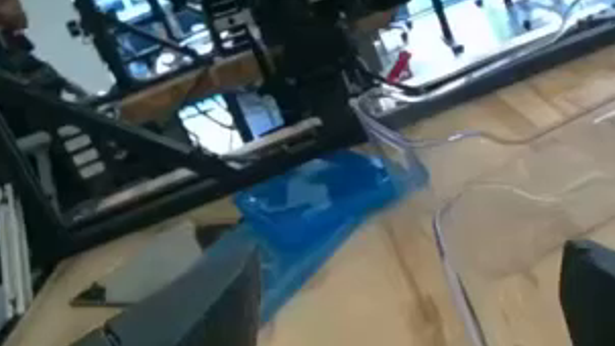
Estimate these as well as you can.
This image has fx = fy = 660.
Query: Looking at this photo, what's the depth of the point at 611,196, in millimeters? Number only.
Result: 445
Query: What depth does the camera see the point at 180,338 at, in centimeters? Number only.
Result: 7.3
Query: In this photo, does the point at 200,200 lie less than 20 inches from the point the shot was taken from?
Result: No
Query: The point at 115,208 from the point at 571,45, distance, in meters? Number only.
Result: 0.576
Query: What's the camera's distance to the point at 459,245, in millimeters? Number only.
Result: 470
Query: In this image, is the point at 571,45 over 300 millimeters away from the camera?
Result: Yes
